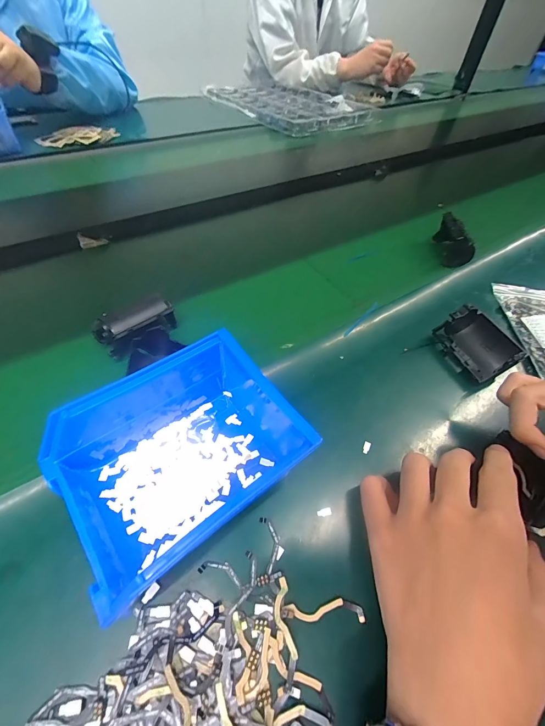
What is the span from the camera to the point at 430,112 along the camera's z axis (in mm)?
1052

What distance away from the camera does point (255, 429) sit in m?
0.25

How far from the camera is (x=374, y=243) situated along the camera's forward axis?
452 millimetres

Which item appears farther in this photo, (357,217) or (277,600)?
(357,217)

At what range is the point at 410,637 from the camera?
0.505ft

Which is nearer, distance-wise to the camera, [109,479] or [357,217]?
[109,479]

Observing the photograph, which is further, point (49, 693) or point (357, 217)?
point (357, 217)

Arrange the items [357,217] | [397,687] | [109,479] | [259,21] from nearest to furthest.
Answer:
1. [397,687]
2. [109,479]
3. [357,217]
4. [259,21]

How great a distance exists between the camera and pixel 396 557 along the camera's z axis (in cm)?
17.4

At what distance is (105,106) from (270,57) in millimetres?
605

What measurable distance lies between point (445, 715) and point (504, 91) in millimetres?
1809

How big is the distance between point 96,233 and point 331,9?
125.8cm

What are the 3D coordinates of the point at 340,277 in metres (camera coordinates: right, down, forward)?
(0.091, -0.114, 0.409)

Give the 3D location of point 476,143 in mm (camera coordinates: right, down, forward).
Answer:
(517, -558, 781)

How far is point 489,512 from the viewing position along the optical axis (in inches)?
6.47

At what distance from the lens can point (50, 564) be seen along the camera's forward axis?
0.20 meters

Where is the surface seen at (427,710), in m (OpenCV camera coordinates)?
(0.068, 0.153, 0.135)

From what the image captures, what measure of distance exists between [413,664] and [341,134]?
0.95 m

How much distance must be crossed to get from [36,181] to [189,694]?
2.447ft

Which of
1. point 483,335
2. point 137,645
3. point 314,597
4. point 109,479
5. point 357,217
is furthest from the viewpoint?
point 357,217

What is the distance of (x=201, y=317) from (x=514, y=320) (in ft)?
1.20

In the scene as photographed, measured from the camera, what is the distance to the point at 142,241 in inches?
17.25

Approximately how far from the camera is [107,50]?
2.272ft
